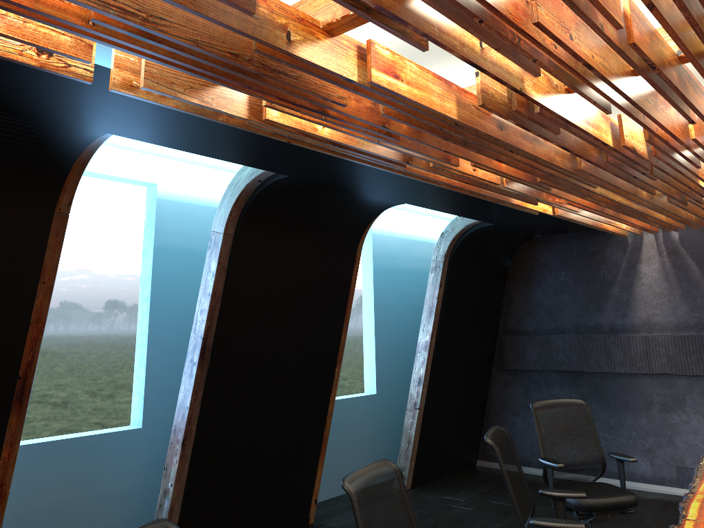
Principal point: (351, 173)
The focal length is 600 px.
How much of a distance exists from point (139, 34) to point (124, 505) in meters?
4.59

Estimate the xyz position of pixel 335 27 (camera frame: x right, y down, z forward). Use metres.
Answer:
(-0.07, -0.61, 2.51)

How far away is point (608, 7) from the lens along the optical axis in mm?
2072

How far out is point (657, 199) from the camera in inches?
219

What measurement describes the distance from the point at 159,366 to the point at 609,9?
500 centimetres

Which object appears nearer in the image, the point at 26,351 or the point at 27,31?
the point at 27,31

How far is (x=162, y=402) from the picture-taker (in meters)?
5.55

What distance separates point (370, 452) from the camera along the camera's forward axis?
7508 millimetres

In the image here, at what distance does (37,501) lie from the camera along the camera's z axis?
4636 mm

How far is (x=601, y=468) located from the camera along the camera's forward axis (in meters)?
5.13

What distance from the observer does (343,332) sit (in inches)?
241

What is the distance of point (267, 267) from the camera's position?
5292 millimetres

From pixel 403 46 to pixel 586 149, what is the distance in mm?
1373

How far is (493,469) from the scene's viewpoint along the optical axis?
320 inches

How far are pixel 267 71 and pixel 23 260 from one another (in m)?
2.36

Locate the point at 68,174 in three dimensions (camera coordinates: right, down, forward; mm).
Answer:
(-1855, 9, 3944)

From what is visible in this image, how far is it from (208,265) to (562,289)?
16.6ft

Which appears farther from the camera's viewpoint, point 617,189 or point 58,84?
point 617,189

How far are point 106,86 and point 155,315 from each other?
130 inches

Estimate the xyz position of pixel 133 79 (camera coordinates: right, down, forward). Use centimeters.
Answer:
(-100, -43, 276)

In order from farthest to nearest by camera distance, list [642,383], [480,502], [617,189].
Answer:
[642,383], [480,502], [617,189]

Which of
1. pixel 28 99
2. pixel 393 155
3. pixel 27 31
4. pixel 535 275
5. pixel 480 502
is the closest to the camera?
pixel 27 31

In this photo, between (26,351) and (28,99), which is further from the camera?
(26,351)
